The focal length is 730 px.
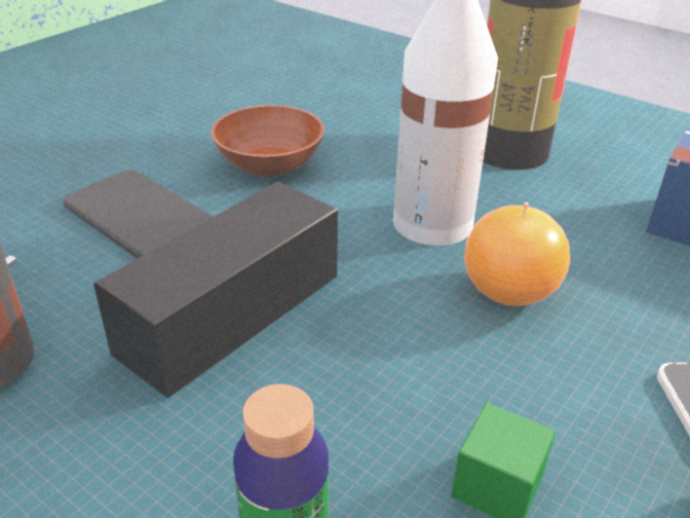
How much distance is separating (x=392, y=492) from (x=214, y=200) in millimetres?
326

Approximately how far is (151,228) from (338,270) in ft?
0.512

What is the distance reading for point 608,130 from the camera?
75.3 cm

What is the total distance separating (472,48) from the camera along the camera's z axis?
0.496 metres

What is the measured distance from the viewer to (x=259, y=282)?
1.549 ft

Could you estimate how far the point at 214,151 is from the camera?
2.305ft

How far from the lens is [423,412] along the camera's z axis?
1.451ft

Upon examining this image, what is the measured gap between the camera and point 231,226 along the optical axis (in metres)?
0.490

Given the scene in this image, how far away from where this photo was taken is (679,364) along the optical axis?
18.42 inches

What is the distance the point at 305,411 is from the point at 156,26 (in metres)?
0.807

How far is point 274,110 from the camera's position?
0.703 metres

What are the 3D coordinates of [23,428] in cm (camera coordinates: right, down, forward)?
(-19.0, 10.0, 42.7)

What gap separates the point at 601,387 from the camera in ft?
1.513

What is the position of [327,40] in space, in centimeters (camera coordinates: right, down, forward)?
(-2.4, -28.5, 94.9)

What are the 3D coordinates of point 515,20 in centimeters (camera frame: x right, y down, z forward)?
(14.2, -19.9, 60.5)

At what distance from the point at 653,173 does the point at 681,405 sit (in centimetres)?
30.7

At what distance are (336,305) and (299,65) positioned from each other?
0.451 metres
